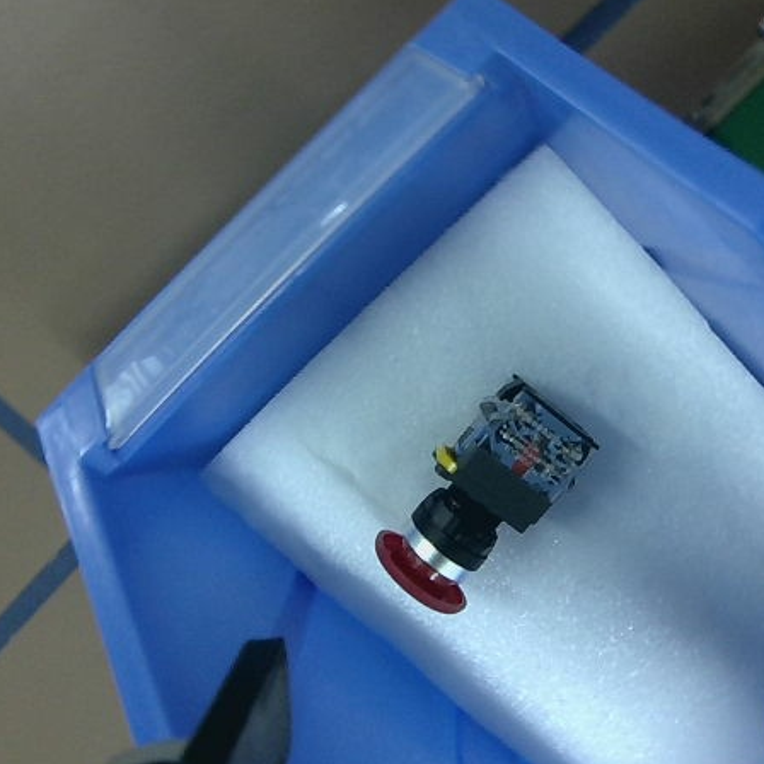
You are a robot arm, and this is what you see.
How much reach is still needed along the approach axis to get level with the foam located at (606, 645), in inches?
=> 5.5
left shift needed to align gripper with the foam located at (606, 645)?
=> no
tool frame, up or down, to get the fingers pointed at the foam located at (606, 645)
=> down
